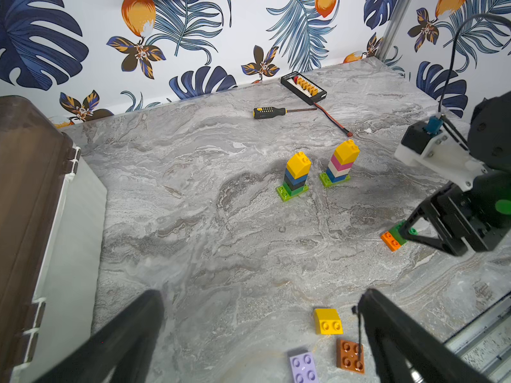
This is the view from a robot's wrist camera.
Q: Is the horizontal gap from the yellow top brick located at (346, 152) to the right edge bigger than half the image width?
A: No.
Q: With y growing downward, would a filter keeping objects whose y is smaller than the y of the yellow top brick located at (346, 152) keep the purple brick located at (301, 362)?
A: No.
